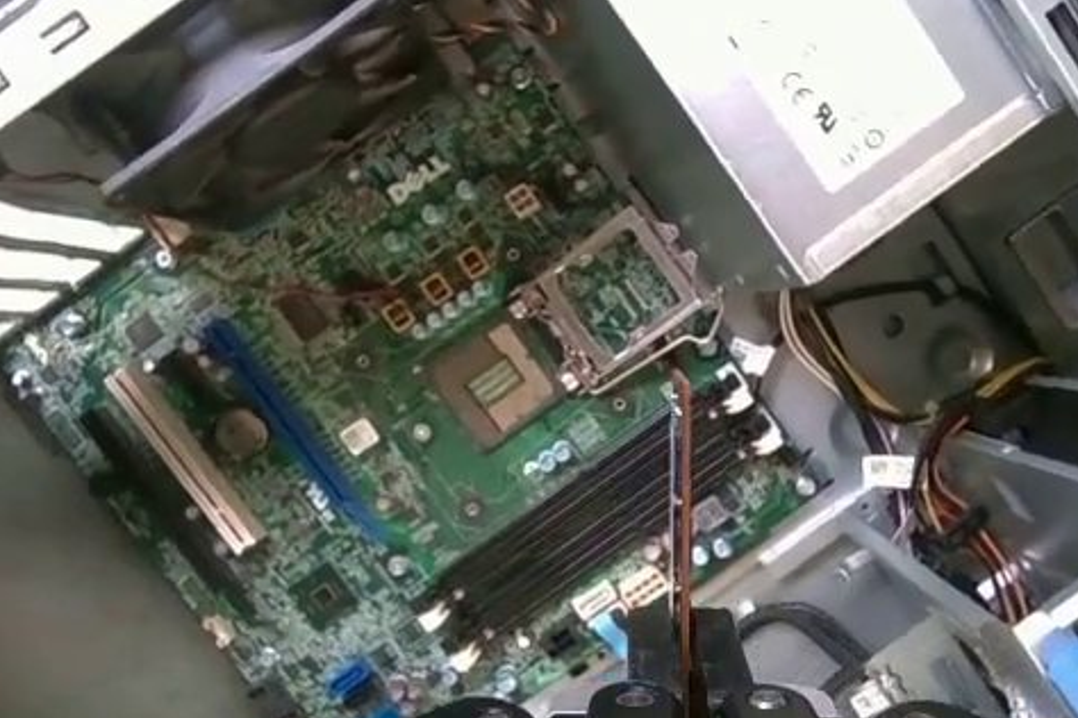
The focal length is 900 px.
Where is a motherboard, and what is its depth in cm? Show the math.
Pixel: (371, 414)
Edges: (180, 594), (674, 241)
Span in pixels = √((674 - 180)² + (594 - 241)²) = 607 px
Actual span ≈ 24.7 cm
Distance = focal length × actual span / span in pixels = 900 × 24.7 / 607 = 36.6 cm
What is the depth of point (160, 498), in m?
0.360
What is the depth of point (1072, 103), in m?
0.219
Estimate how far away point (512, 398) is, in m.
0.365
